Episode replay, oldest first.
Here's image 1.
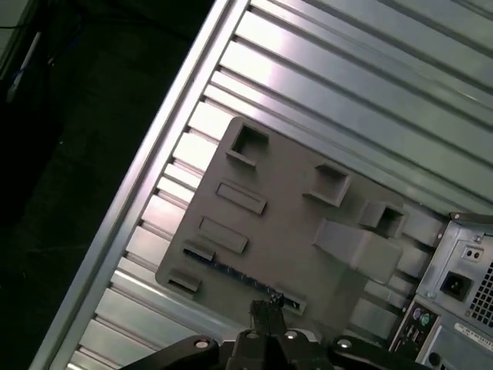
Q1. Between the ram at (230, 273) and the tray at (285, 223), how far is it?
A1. Roughly 0.082 metres.

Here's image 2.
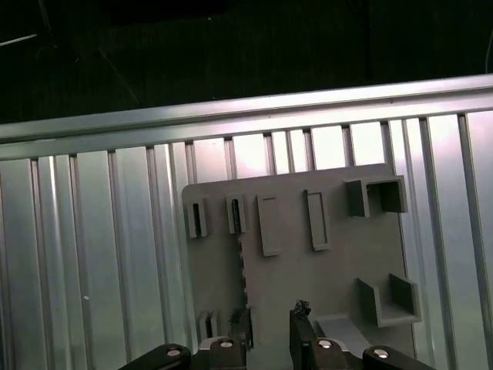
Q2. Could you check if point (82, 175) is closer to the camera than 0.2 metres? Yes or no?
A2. No

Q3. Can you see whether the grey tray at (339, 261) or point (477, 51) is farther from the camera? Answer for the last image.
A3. My answer is point (477, 51).

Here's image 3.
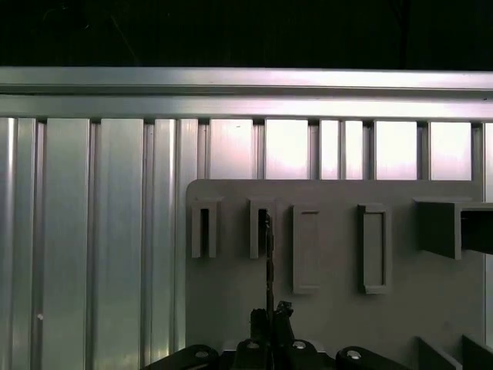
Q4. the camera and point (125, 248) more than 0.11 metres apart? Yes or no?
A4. Yes

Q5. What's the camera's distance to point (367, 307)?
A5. About 0.211 metres from the camera.

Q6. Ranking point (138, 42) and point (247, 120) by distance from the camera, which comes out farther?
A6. Point (138, 42) is further.

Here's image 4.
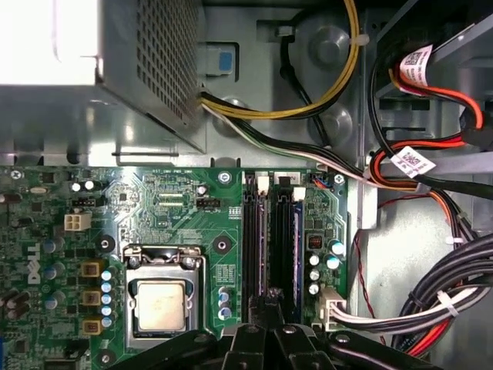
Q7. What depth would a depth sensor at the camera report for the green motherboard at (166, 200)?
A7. About 0.194 metres.

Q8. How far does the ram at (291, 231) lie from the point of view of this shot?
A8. Its depth is about 0.182 metres.

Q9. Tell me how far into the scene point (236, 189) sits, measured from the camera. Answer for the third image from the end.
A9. It's about 0.298 metres away.

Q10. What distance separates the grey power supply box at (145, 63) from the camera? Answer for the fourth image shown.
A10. Approximately 0.078 metres.

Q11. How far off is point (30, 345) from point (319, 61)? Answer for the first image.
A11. Roughly 1.405 metres.

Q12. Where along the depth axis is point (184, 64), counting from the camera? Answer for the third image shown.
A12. I'd estimate 1.021 metres.

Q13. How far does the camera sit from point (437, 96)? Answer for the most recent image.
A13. Estimated at 0.131 metres.

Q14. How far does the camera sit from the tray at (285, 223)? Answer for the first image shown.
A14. About 0.340 metres.

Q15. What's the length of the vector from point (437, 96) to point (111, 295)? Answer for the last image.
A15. The distance is about 0.208 metres.

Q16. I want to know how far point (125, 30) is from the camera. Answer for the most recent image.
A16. 0.064 metres, roughly.

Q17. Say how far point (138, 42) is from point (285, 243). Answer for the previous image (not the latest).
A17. Around 1.044 metres.

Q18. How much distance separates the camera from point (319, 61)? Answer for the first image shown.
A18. The depth is 0.350 metres.

